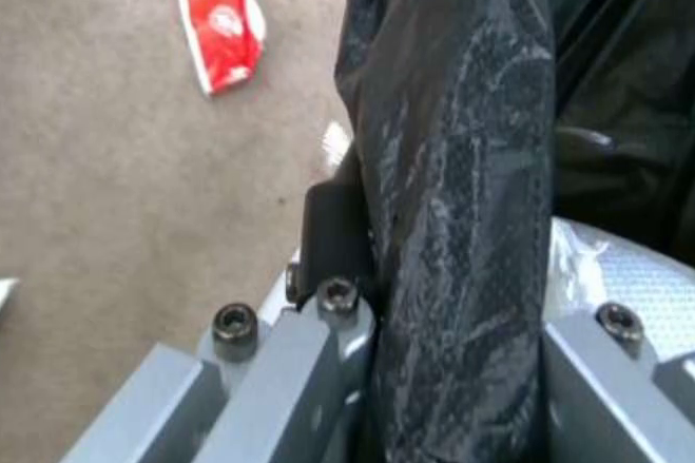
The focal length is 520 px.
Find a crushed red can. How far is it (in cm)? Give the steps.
Pixel: (221, 15)
Endpoints: (185, 34), (262, 14)
Size in the image = sqrt((262 - 185)^2 + (34 - 14)^2) = 80 px
Real size ≈ 10.1 cm
Depth = focal length * real size / size in the image = 520 * 10.1 / 80 = 65.7 cm
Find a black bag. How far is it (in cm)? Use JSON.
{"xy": [591, 38], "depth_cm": 17.5}
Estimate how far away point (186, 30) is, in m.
0.684
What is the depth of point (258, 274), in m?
0.563
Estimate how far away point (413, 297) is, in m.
0.091
